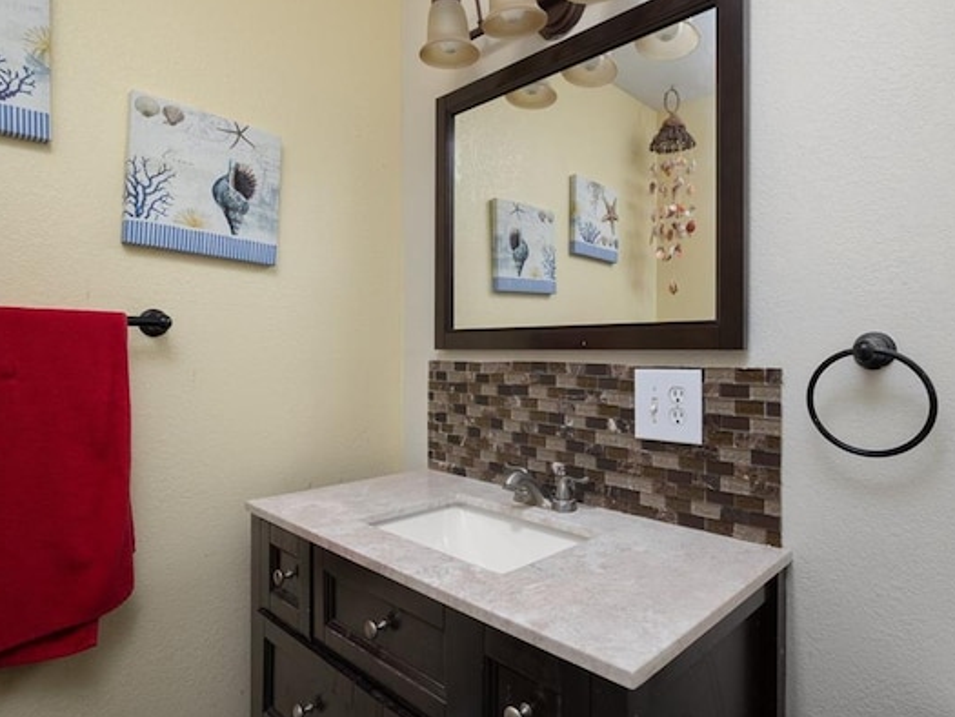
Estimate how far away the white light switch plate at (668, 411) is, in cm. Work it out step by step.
Edges: (668, 367), (668, 443)
True span ≈ 13.3 cm
Span in pixels = 443 - 367 = 76 px
Focal length ≈ 550 px
Distance = focal length * true span / span in pixels = 550 * 13.3 / 76 = 96.2 cm
